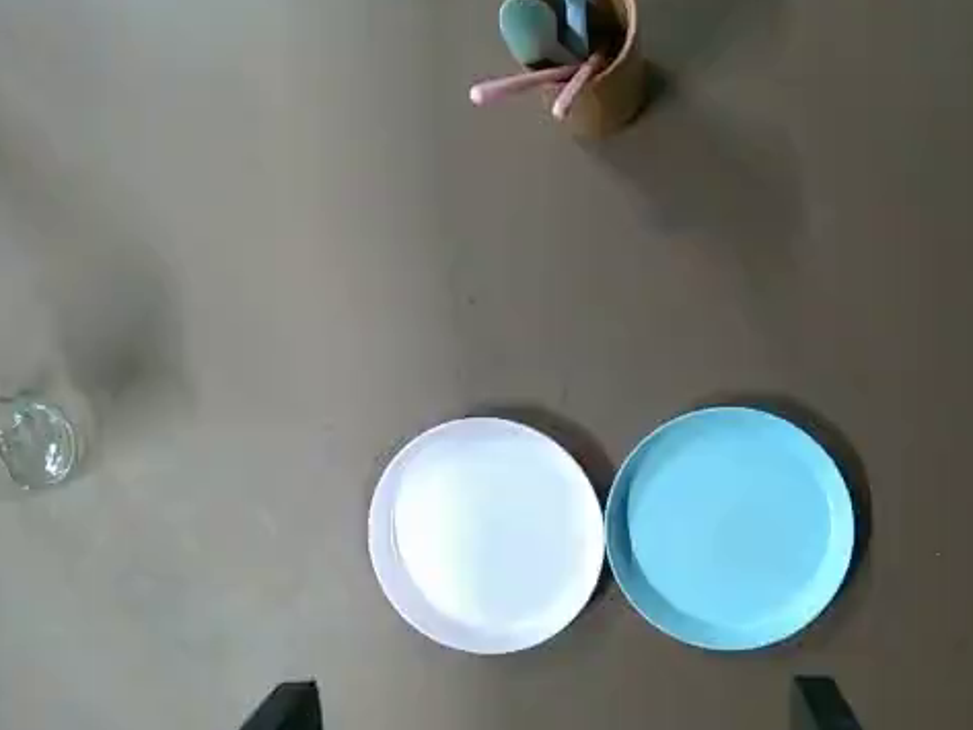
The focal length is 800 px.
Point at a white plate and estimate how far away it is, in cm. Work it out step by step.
Position in the image: (488, 533)
Endpoints: (486, 418), (486, 654)
Apparent size = 654 - 418 = 236 px
True size: about 18.6 cm
Depth = focal length * true size / apparent size = 800 * 18.6 / 236 = 63.1 cm
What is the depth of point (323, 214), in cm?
61.8
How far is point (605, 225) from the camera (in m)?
0.596
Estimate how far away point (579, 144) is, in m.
0.593
